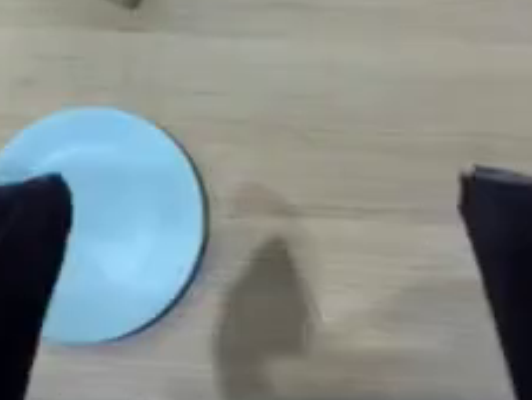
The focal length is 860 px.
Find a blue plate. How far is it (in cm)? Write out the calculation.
Location: (116, 158)
Endpoints: (64, 112), (147, 325)
Apparent span = sqrt((147 - 64)^2 + (325 - 112)^2) = 229 px
Actual span ≈ 11.3 cm
Distance = focal length * actual span / apparent span = 860 * 11.3 / 229 = 42.4 cm
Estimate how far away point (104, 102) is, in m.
0.439
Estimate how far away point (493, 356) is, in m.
0.394
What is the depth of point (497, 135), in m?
0.417
